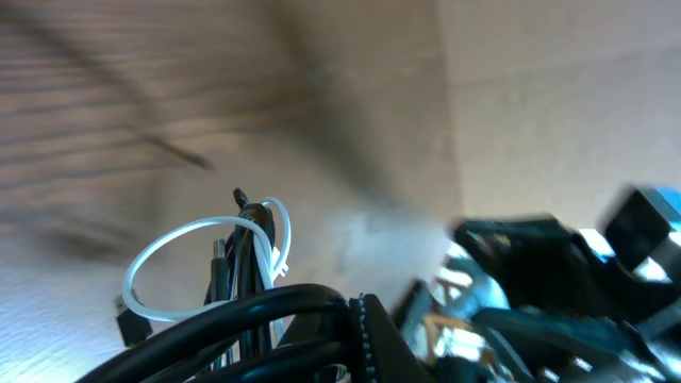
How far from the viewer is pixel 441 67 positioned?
820mm

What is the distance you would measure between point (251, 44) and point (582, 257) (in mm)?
342

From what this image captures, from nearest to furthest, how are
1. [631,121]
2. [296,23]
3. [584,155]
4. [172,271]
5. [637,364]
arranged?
[637,364]
[172,271]
[296,23]
[631,121]
[584,155]

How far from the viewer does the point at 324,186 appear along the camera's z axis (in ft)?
1.475

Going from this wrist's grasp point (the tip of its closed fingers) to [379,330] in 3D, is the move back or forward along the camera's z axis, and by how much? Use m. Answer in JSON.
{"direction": "back", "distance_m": 0.023}

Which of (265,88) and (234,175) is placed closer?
(234,175)

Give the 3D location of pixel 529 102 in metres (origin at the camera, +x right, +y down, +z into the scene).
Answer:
(0.426, -0.205, 0.785)

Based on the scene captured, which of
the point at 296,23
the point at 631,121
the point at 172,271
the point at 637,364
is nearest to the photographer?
the point at 637,364

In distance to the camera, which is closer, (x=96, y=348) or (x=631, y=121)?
(x=96, y=348)

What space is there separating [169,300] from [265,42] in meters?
0.269

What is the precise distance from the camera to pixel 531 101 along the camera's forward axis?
30.82 inches

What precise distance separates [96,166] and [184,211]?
74mm

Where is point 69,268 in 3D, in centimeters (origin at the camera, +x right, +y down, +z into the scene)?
(-18.1, 5.1, 22.6)

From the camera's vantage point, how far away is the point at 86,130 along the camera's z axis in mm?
233

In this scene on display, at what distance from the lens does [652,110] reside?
0.682 metres

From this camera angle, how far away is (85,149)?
0.233 m

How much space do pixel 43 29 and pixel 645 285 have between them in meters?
0.390

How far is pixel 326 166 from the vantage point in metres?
0.454

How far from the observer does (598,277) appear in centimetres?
21.6

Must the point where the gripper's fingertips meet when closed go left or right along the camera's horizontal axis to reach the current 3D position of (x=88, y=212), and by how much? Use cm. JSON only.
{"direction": "left", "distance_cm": 17.3}

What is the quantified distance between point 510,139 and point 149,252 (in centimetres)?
82.0

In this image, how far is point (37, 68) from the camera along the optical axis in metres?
0.212

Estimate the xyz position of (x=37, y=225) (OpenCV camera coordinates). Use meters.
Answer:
(-0.190, 0.020, 0.213)

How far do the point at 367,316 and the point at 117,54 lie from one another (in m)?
0.273

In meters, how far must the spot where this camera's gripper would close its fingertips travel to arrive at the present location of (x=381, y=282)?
0.500

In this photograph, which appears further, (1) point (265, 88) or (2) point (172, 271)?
(1) point (265, 88)

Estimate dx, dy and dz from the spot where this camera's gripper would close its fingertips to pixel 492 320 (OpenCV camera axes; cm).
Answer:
(8.2, 3.6, 9.1)
